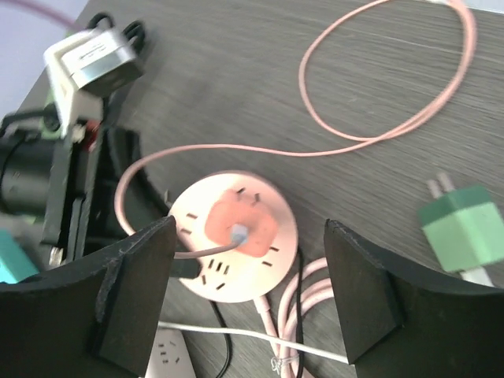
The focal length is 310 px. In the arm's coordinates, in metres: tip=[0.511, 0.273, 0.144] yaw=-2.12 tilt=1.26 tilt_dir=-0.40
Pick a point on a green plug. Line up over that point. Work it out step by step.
Green plug: at (461, 225)
Going straight down, the gripper lands at: (309, 257)
Gap right in the image ~ 0.104 m
Gap up in the image ~ 0.008 m
Image right, in the arm's axes = (cos(yaw), sin(yaw)) = (cos(-2.12), sin(-2.12)) = (-0.522, -0.853)
Image up, in the arm's axes = (-sin(yaw), cos(yaw)) = (0.853, -0.522)
Move = gap right * image right + gap up * image up = 0.104 * (-0.522, -0.853) + 0.008 * (0.853, -0.522) = (-0.047, -0.093) m
New position = tip + move = (0.511, 0.273) + (-0.047, -0.093) = (0.464, 0.180) m
Length of the move = sqrt((-0.047)**2 + (-0.093)**2) = 0.104 m
Lined up before the move (within 0.02 m)? 0.104 >= 0.02, so no
